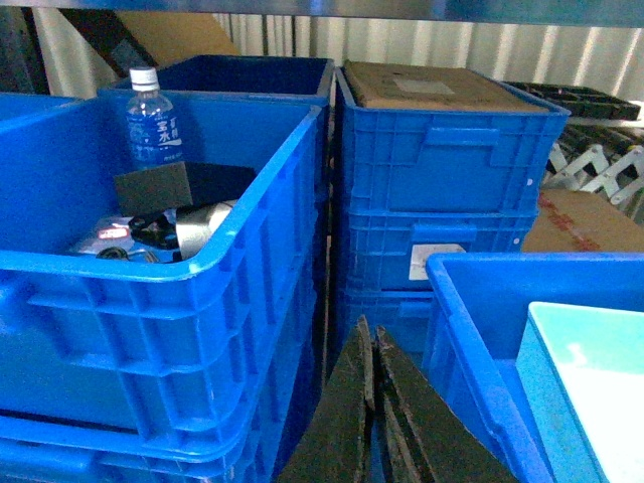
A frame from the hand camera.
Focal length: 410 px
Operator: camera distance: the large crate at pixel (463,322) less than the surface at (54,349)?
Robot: no
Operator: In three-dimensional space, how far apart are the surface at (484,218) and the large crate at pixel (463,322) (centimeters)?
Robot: Approximately 31 cm.
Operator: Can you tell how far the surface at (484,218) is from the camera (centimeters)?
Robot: Depth: 64 cm.
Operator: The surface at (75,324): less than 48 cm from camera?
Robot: yes
